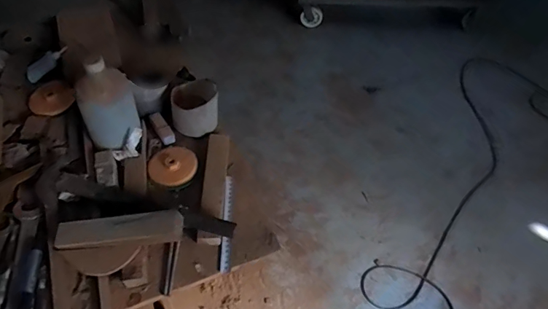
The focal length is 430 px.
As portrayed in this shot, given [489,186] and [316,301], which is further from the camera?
[489,186]

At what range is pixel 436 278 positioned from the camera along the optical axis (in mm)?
1460

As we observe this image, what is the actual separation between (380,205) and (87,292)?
119.2 centimetres

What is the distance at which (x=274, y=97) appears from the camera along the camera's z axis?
77.51 inches

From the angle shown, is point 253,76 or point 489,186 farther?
point 253,76

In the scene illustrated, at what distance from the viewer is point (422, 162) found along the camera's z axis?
1.798 meters

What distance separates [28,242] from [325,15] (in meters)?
2.001

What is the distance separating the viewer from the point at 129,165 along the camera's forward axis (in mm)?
806

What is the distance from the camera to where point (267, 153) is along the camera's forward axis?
172.0 cm

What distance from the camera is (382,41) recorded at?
2.343 meters

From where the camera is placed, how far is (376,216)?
160.3 centimetres

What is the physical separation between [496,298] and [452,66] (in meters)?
1.269

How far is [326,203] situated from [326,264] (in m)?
0.250

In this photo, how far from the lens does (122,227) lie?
67.4cm

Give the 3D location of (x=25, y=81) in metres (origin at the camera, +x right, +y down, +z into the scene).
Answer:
(-0.542, -0.158, 0.929)

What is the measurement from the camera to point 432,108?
6.718 feet

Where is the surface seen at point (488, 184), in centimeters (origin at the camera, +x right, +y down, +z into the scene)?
(87.4, 12.0, 173.7)

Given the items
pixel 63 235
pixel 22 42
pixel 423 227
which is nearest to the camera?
pixel 63 235

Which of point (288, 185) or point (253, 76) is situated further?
point (253, 76)

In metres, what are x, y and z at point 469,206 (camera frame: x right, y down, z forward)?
(0.765, 0.204, 1.669)

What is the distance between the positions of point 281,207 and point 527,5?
5.713ft

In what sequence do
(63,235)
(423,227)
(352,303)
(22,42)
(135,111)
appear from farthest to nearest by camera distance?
(423,227) > (352,303) > (22,42) > (135,111) > (63,235)

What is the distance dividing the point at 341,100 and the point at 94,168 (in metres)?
1.533
